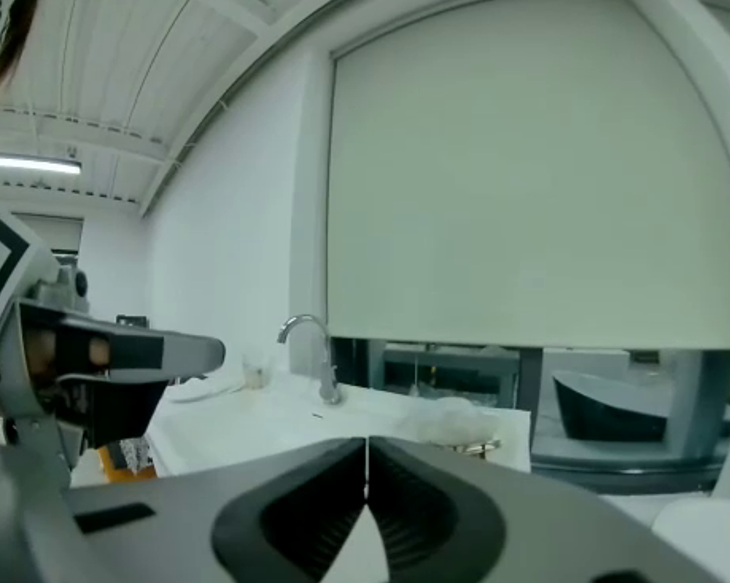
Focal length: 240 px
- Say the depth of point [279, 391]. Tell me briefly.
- 29.6 inches, roughly.
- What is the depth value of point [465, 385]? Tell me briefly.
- It's roughly 46.0 inches from the lens.
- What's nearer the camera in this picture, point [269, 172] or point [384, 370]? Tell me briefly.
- Point [269, 172] is in front.
